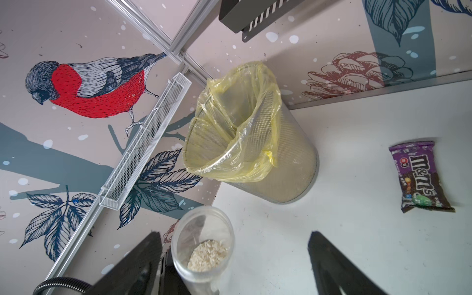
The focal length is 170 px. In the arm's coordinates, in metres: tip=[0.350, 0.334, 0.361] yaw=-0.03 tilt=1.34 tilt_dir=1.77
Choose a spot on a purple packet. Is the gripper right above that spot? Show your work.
Purple packet: at (413, 157)
Spot straight below the gripper: (382, 294)
Gap right in the image ≈ 0.148 m
Gap up in the image ≈ 0.173 m
Image right, in the arm's axes = (cos(yaw), sin(yaw)) = (cos(-0.03), sin(-0.03)) = (1.000, -0.030)
Image up, in the arm's axes = (-sin(yaw), cos(yaw)) = (0.030, 1.000)
Move = gap right × image right + gap up × image up = 0.148 × (1.000, -0.030) + 0.173 × (0.030, 1.000) = (0.153, 0.169) m
Target = tip + move = (0.350, 0.334) + (0.153, 0.169) = (0.503, 0.503) m
Distance to move = √(0.153² + 0.169²) = 0.228 m
Lined up (within 0.02 m)? 0.228 ≥ 0.02, so no
